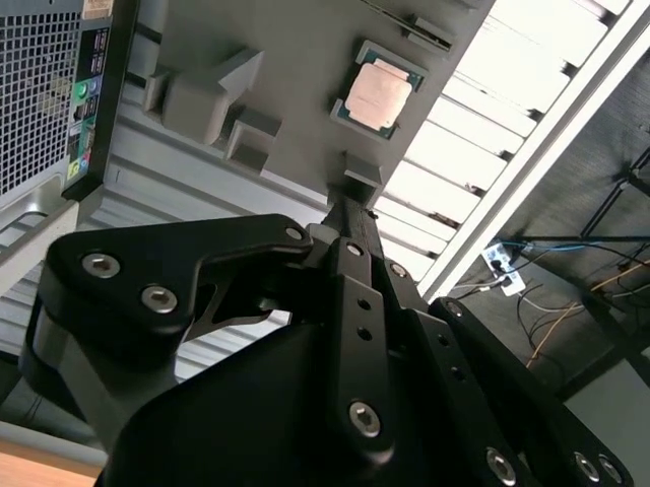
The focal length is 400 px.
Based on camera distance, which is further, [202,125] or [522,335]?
[522,335]

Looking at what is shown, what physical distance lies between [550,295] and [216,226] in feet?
5.314

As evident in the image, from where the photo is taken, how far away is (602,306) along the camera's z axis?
1355 millimetres

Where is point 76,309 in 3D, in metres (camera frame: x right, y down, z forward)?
(-0.041, 0.011, 0.066)

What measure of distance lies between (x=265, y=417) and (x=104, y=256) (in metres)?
0.042

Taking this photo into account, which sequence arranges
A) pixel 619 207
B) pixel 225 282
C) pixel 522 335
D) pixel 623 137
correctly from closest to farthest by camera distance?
pixel 225 282, pixel 623 137, pixel 619 207, pixel 522 335

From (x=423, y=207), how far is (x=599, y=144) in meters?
1.089

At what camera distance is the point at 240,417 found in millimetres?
62

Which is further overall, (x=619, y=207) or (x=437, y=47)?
(x=619, y=207)

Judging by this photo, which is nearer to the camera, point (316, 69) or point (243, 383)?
point (243, 383)

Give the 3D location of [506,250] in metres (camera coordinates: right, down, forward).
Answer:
(0.615, 0.029, 1.346)

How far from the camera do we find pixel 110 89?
12.70 inches

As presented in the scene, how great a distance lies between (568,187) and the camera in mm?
1242

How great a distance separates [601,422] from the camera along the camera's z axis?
1.546 meters

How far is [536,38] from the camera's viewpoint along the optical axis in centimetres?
30.7

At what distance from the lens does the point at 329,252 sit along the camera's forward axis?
11.8 centimetres

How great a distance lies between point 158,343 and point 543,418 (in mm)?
81

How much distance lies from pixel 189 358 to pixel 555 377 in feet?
5.634

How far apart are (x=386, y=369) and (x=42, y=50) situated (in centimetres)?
27.6

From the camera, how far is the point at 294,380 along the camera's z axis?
0.074 m

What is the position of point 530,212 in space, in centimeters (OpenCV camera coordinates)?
(67.0, -9.3, 129.1)

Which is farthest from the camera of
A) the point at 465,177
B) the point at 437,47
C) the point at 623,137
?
the point at 623,137

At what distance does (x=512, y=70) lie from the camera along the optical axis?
1.048 feet
